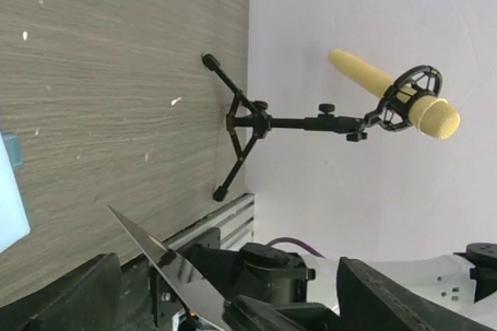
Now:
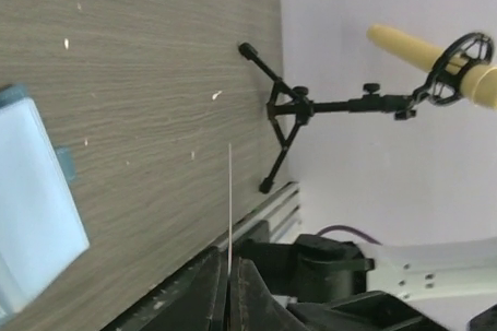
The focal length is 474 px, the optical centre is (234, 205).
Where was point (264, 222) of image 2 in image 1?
[216, 229]
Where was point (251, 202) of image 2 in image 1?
[204, 209]
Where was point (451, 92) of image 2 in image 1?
[400, 119]
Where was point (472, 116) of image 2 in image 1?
[418, 143]
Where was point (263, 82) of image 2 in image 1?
[224, 93]
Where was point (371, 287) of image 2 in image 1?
[310, 297]
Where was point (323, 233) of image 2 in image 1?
[273, 244]
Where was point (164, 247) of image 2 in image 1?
[109, 242]
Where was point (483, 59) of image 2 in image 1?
[431, 91]
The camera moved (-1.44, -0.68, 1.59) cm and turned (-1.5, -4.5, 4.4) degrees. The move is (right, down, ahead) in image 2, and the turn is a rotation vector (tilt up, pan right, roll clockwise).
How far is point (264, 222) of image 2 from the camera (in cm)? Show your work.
In image 1: (216, 229)
Lens distortion: small
Corrected for the turn = (216, 229) rotated by (1.5, 4.5, -4.4) degrees = (255, 216)
Parallax in x = 255 − 264 = -9 px, too small to triangulate
Depth by eye ≈ 65.4 cm
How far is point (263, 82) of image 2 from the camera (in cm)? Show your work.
In image 1: (224, 93)
Lens distortion: small
Corrected for the turn = (224, 93) rotated by (1.5, 4.5, -4.4) degrees = (252, 79)
Parallax in x = 252 − 263 = -11 px
Pixels from centre = 252 − 234 = 18 px
Depth = (focal length × move right − pixels from centre × move ahead) ÷ parallax = (474 × (-1.44) − 18 × 1.59) ÷ (-11) = (-682.56 − 28.62) ÷ (-11) = -711.18 ÷ (-11) = 64.7 cm
